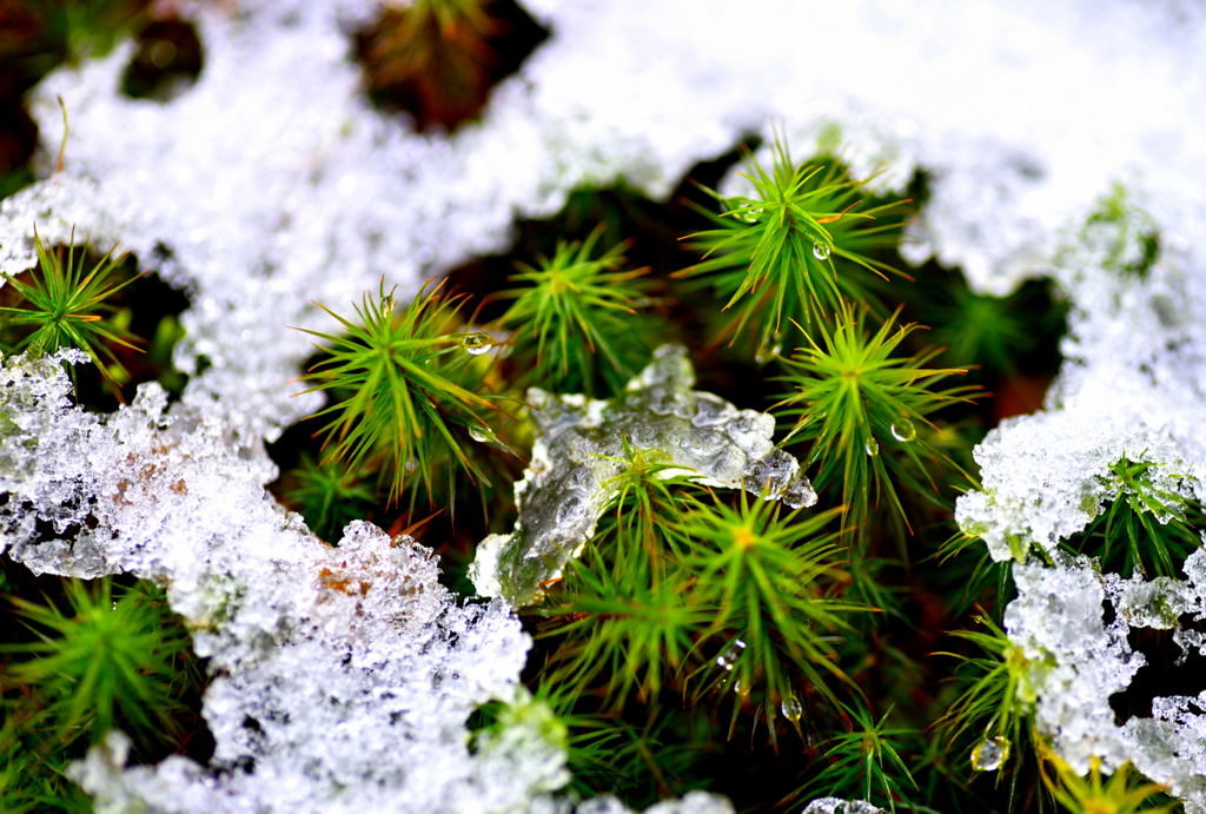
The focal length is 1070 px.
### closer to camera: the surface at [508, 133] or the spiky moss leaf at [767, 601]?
The spiky moss leaf at [767, 601]

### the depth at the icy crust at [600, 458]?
88 mm

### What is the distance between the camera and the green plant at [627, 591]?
80 mm

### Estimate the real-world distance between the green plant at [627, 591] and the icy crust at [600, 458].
13 mm

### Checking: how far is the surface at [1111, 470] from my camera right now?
87 mm

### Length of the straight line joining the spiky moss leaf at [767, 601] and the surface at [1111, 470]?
32 mm

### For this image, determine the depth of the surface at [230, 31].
117 mm

